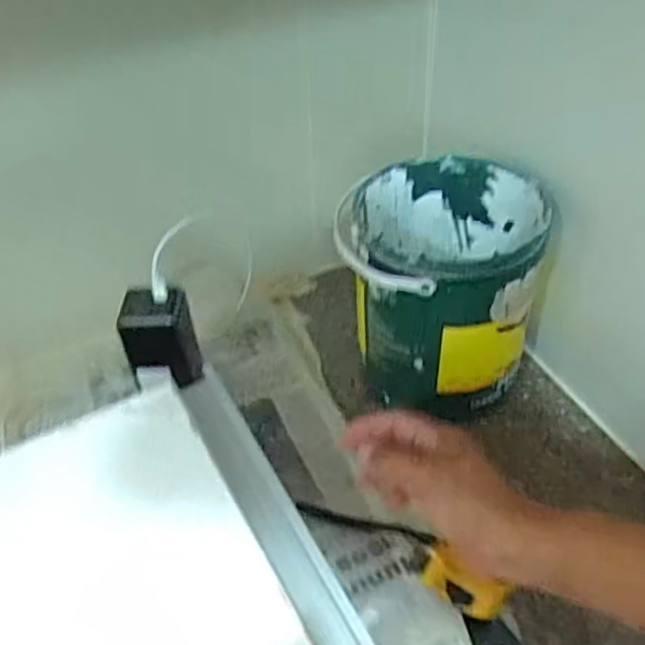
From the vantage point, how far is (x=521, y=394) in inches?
27.33

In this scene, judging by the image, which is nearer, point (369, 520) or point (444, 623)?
point (444, 623)

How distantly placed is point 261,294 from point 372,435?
343 mm

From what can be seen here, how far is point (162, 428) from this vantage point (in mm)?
533

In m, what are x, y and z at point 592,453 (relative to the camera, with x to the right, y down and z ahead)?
(0.252, 0.122, 0.639)

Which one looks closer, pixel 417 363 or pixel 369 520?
pixel 369 520

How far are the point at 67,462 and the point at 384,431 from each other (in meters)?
0.239

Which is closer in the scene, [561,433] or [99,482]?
[99,482]

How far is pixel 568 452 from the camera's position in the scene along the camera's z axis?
0.641 m

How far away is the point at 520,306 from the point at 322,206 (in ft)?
1.359

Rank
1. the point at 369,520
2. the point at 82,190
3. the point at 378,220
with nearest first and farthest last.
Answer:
the point at 369,520 < the point at 378,220 < the point at 82,190

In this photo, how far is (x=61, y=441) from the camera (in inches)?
20.76

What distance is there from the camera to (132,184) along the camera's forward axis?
1.016 m

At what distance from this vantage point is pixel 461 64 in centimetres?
55.2

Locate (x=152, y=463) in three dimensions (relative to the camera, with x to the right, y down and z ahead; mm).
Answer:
(-127, 105, 513)

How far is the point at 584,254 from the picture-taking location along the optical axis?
0.542 metres

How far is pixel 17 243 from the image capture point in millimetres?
1049

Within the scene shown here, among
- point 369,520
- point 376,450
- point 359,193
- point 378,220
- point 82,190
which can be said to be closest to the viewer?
point 376,450

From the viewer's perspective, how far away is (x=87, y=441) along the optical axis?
0.526 m

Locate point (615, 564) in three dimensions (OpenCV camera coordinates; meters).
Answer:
(0.174, 0.143, 0.407)

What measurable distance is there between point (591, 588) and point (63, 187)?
3.050 ft

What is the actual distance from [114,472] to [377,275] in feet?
0.835

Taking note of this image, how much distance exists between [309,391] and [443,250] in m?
0.207
